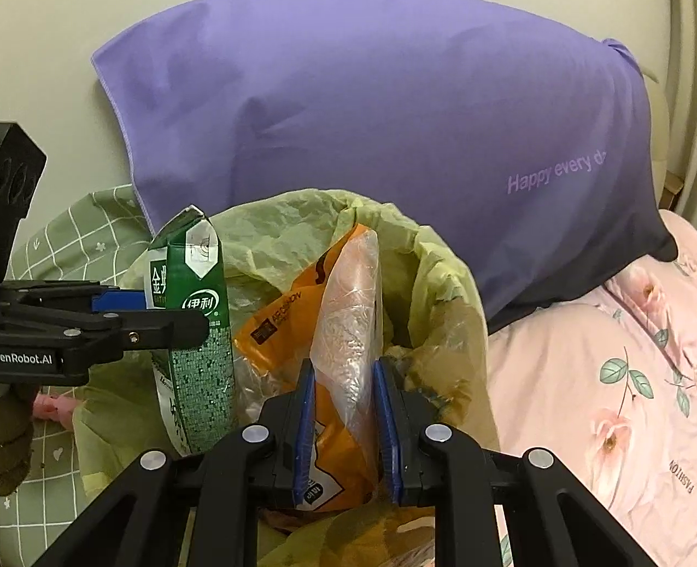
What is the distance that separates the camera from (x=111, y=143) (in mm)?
314

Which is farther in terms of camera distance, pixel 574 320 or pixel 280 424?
pixel 574 320

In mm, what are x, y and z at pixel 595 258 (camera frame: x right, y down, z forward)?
(513, -54, 565)

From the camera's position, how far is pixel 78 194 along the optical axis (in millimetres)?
324

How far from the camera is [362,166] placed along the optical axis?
1.029 ft

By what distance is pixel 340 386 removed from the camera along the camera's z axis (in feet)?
0.333

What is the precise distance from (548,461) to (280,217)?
0.197 metres

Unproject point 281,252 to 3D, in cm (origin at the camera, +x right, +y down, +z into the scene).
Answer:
(-4.1, -1.9, 20.3)

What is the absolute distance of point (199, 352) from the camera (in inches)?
5.80

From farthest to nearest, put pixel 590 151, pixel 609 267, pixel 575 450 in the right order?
pixel 609 267, pixel 590 151, pixel 575 450

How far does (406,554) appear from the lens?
0.079 meters

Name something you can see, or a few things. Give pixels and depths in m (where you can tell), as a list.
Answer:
- purple pillow [387, 136]: 0.310 m
- pink flowery blanket [643, 410]
- orange snack packet [337, 333]: 0.113 m

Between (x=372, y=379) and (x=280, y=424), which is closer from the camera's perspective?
(x=280, y=424)

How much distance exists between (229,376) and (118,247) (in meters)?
0.296

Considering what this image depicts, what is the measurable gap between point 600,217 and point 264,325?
2.133 ft

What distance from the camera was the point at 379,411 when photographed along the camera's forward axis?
0.303 feet

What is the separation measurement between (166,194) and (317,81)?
173mm

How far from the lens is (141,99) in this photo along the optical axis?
0.850 ft
